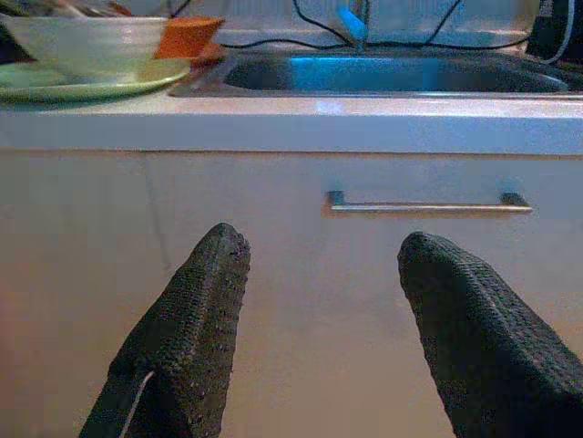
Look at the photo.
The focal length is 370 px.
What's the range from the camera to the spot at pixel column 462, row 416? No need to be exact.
7 centimetres

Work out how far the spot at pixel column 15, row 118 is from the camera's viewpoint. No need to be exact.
34 centimetres

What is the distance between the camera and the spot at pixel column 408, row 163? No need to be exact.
36 centimetres

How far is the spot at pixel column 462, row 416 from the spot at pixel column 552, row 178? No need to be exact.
38 centimetres

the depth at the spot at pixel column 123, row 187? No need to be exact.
38 centimetres

